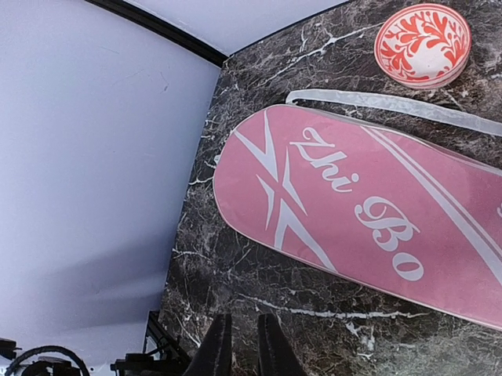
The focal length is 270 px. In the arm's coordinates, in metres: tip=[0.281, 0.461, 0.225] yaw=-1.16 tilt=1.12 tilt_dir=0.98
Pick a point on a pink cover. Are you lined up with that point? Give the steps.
Pink cover: pixel (373, 205)
Going straight down, the gripper lands at: (401, 297)
Error right in the picture ≈ -0.017 m
Error up in the picture ≈ 0.101 m
Picture right, in the arm's axes = (cos(yaw), sin(yaw)) = (cos(-1.16), sin(-1.16)) = (0.399, -0.917)
Picture up, in the arm's axes = (-sin(yaw), cos(yaw)) = (0.917, 0.399)
Move = error right × picture right + error up × picture up = -0.017 × (0.399, -0.917) + 0.101 × (0.917, 0.399) = (0.086, 0.056) m
Target = tip + move = (0.281, 0.461) + (0.086, 0.056) = (0.367, 0.517) m
Length of the move = √(0.086² + 0.056²) = 0.103 m
Lined up (within 0.02 m)? 0.103 ≥ 0.02, so no
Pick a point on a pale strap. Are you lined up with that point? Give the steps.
Pale strap: pixel (429, 111)
Going straight down, the gripper lands at: (401, 297)
Error right in the picture ≈ 0.076 m
Error up in the picture ≈ 0.183 m
Picture right, in the arm's axes = (cos(yaw), sin(yaw)) = (cos(-1.16), sin(-1.16)) = (0.399, -0.917)
Picture up, in the arm's axes = (-sin(yaw), cos(yaw)) = (0.917, 0.399)
Move = error right × picture right + error up × picture up = 0.076 × (0.399, -0.917) + 0.183 × (0.917, 0.399) = (0.198, 0.003) m
Target = tip + move = (0.281, 0.461) + (0.198, 0.003) = (0.479, 0.464) m
Length of the move = √(0.198² + 0.003²) = 0.198 m
Lined up (within 0.02 m)? 0.198 ≥ 0.02, so no
